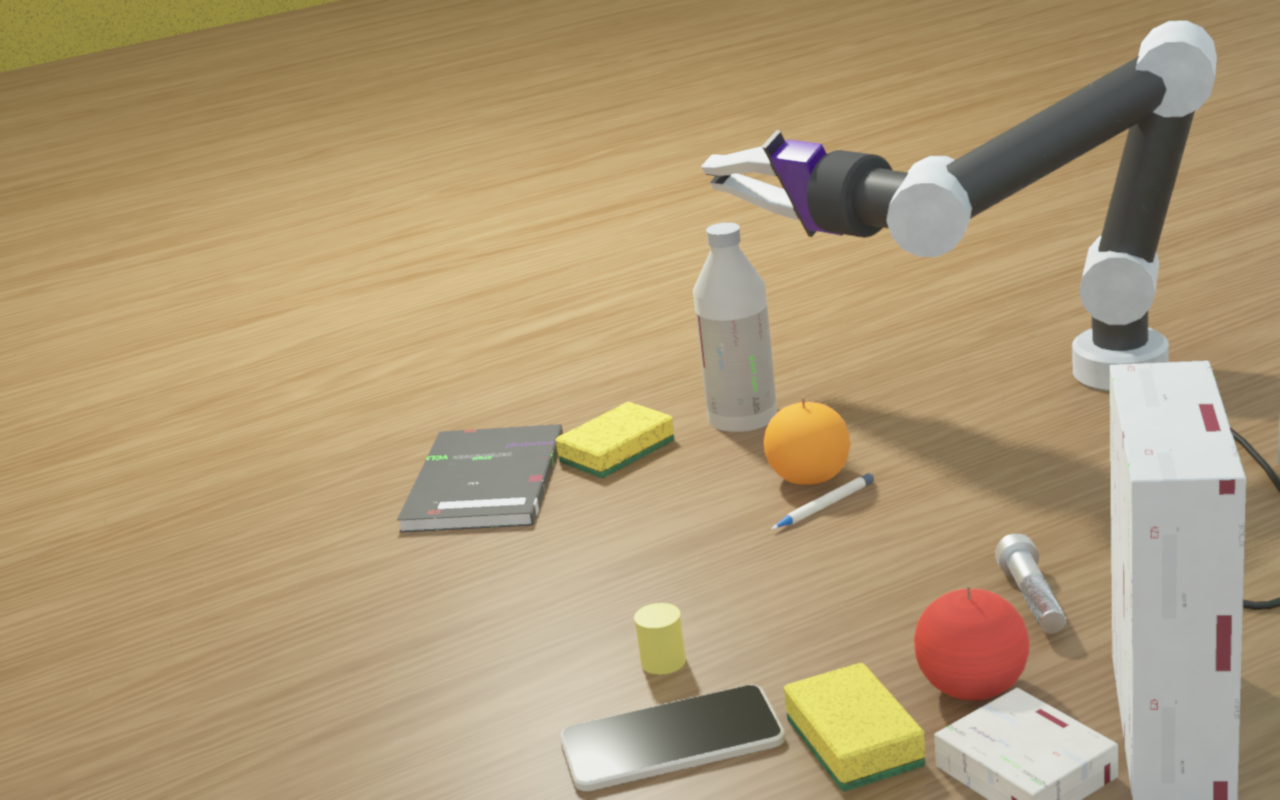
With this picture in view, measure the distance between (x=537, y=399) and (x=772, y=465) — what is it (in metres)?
0.334

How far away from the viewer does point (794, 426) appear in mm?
1479

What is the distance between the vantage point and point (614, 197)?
2320 mm

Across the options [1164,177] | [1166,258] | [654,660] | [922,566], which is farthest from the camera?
[1166,258]

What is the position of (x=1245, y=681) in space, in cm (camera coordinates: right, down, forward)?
(40.9, 19.0, 117.9)

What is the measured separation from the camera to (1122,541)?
1.079 metres

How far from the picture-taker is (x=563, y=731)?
1207 mm

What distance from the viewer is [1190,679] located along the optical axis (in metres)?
1.036

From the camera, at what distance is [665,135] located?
8.404 feet

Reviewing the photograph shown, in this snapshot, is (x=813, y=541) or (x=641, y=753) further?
(x=813, y=541)

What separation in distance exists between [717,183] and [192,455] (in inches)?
22.91

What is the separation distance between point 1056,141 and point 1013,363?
0.952 feet

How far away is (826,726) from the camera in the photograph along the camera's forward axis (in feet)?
3.747

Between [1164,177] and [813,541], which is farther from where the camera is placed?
[1164,177]

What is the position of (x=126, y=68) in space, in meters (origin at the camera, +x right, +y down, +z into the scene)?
(-1.018, -0.658, 3.459)

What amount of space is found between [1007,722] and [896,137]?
1.415 metres

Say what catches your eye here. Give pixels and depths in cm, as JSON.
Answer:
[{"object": "bottle", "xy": [734, 336], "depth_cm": 158.5}, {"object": "phone", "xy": [670, 737], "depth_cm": 118.6}]

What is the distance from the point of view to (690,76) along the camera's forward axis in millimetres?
2862
